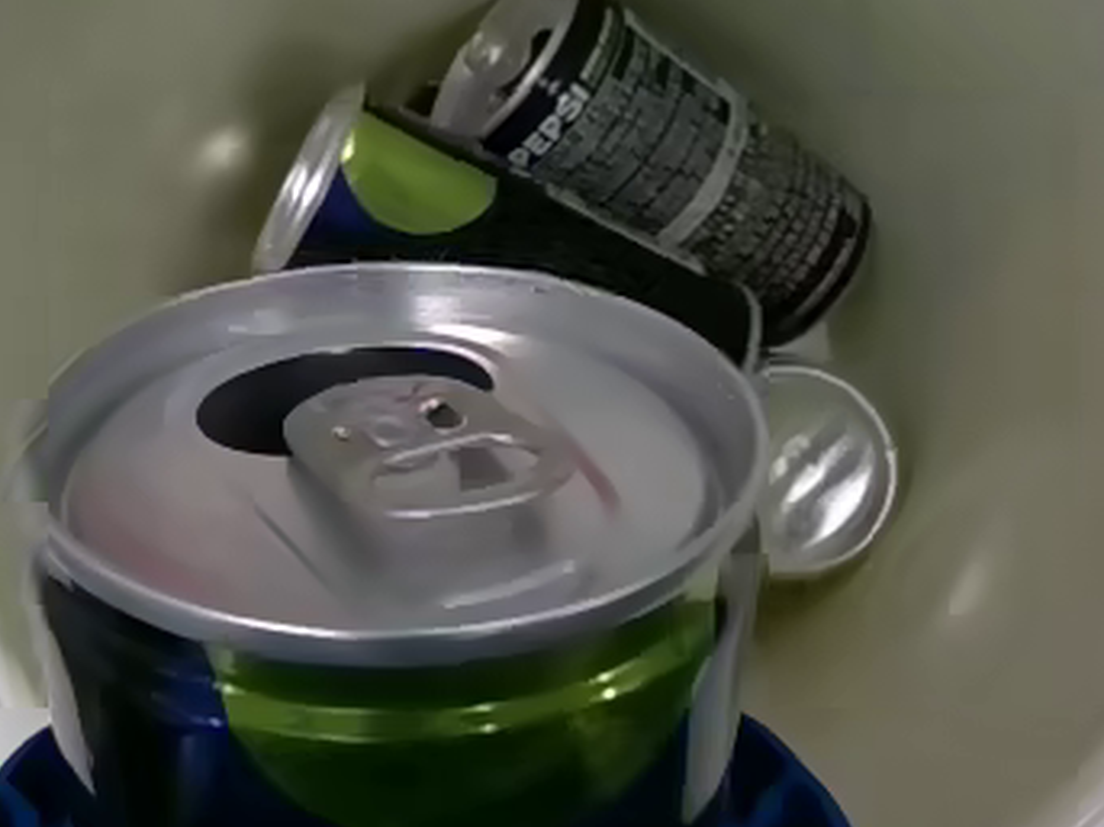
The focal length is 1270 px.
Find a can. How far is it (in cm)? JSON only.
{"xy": [555, 78], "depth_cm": 28.7}
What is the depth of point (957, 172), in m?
0.275
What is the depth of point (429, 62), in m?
0.334
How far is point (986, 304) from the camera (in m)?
0.271
